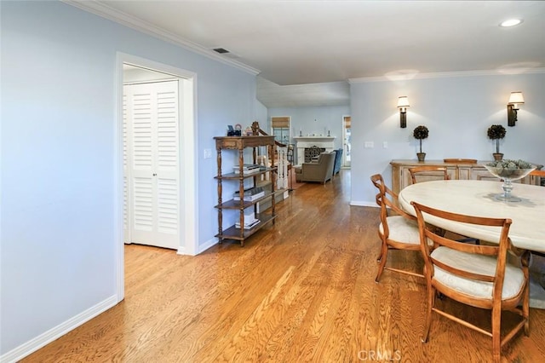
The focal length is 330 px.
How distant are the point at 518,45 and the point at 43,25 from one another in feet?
14.4

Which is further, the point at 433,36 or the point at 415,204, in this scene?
the point at 433,36

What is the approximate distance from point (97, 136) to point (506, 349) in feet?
9.63

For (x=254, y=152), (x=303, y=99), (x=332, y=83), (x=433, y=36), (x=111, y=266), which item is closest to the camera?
(x=111, y=266)

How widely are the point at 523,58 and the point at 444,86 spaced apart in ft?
3.73

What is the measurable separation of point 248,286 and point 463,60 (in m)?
3.95

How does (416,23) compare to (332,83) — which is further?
(332,83)

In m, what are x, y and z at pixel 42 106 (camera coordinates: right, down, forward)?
(-1.38, -0.45, 1.98)

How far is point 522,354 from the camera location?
186 centimetres

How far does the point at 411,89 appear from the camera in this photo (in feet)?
17.6

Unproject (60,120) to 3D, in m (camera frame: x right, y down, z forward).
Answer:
(-1.35, -0.39, 2.09)

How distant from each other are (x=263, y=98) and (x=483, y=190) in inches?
374

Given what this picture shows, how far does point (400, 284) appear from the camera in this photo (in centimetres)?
279

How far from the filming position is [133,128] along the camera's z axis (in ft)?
12.4

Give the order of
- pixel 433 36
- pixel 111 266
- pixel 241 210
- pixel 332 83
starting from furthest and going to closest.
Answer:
pixel 332 83 → pixel 241 210 → pixel 433 36 → pixel 111 266

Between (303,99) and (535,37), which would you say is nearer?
(535,37)

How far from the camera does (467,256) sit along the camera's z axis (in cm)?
199

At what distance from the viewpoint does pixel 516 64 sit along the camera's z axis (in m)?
4.54

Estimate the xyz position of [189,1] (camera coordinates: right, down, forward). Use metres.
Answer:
(-0.58, -1.27, 2.32)

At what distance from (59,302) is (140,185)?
1.86m

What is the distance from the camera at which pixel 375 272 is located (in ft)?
9.98

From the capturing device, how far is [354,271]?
3.07m

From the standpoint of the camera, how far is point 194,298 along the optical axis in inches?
103
